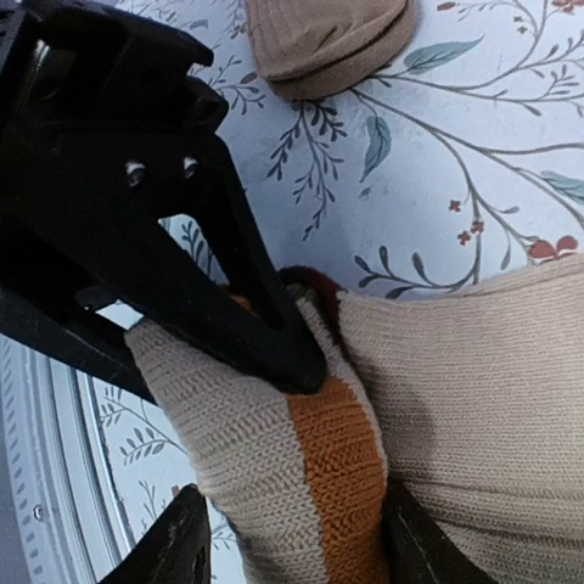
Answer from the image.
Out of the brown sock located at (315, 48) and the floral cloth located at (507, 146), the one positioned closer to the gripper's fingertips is the floral cloth.
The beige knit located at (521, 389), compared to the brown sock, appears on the right side in the image.
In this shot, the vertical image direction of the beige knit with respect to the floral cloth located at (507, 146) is down.
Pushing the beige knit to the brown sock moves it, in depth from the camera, farther
